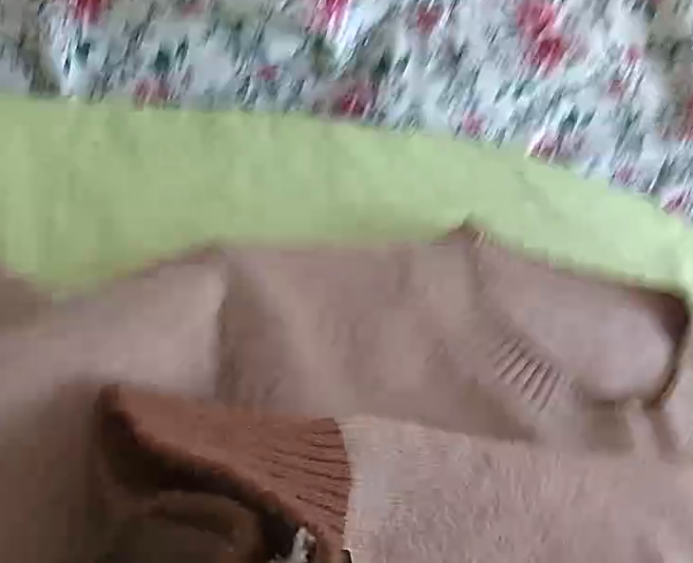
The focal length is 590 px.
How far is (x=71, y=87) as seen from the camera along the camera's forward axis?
0.335 m

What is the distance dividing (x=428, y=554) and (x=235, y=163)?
0.723 ft

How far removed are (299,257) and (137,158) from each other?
0.116m

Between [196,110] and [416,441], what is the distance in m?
0.250

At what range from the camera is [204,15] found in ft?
1.048

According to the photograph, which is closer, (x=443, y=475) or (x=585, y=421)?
(x=443, y=475)

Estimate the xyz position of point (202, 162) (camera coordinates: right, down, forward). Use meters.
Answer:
(-0.074, -0.064, 0.299)

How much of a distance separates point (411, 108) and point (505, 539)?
28.4 cm

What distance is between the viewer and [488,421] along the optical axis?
21.5 cm

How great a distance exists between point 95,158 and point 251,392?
0.170 meters

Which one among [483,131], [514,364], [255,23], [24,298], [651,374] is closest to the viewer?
[24,298]

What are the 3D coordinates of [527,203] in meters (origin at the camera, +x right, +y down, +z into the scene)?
(0.110, -0.051, 0.349)

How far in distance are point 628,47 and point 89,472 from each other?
0.410 m

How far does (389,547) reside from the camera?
6.19 inches

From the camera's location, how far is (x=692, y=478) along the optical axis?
0.731 ft

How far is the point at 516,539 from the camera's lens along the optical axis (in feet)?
0.562

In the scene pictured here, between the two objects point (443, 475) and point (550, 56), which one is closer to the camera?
point (443, 475)

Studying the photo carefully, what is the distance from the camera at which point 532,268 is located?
0.290 m

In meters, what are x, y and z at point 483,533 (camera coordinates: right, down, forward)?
(0.045, 0.077, 0.169)

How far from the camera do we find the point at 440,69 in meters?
0.362

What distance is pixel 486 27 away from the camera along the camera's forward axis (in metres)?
0.350

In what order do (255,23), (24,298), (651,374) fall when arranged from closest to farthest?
(24,298)
(651,374)
(255,23)

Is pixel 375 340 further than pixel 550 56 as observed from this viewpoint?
No
